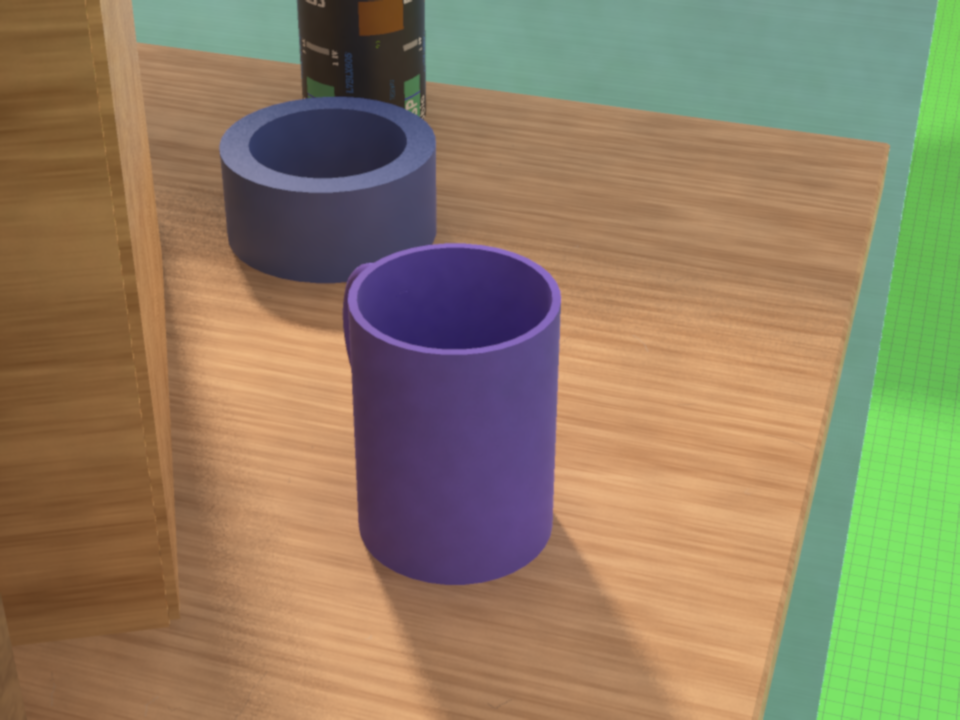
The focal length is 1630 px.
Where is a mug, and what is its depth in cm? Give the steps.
Position in the image: (454, 410)
Edge pixels: (452, 244), (452, 584)
Size in pixels = 584 − 244 = 340 px
True size ≈ 12.3 cm
Depth = focal length × true size / size in pixels = 1630 × 12.3 / 340 = 59.0 cm
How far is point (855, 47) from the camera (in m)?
1.042
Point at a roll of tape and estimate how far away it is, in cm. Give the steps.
Position in the image: (327, 210)
Edge pixels: (223, 191), (435, 188)
Size in pixels = √((435 − 223)² + (191 − 188)²) = 212 px
True size ≈ 10.0 cm
Depth = focal length × true size / size in pixels = 1630 × 10.0 / 212 = 76.9 cm
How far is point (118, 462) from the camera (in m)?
0.527
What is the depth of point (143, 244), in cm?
57.7
